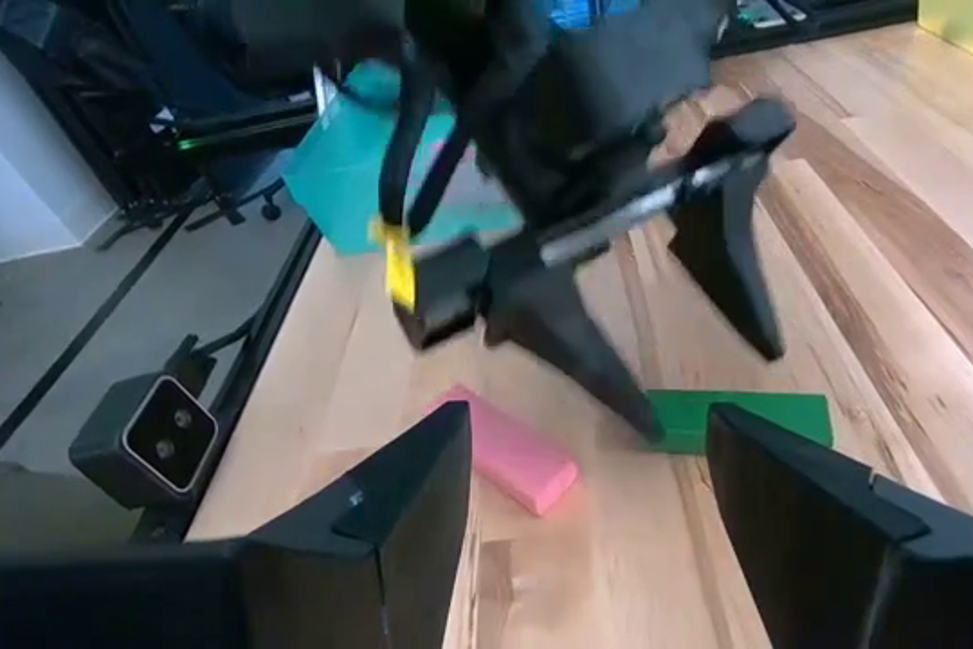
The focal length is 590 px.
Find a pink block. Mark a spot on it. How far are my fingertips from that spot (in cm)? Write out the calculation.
Where the fingertips would meet: at (605, 424), depth ≈ 10.9 cm
Pink block: at (530, 469), depth ≈ 24.3 cm
Ahead = object depth - fingertip depth = 24.3 - 10.9 = 13.4 cm
Right of the fingertips ≈ -1.8 cm
Down from the fingertips ≈ 4.2 cm
Straight-line distance = √(ahead² + right² + down²) = √(13.4² + (-1.8)² + 4.2²) = 14.2 cm
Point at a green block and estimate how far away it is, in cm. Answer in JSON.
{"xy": [795, 411], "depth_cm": 23.6}
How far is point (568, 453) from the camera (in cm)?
25.9
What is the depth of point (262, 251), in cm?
230.6
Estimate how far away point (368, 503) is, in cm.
6.6
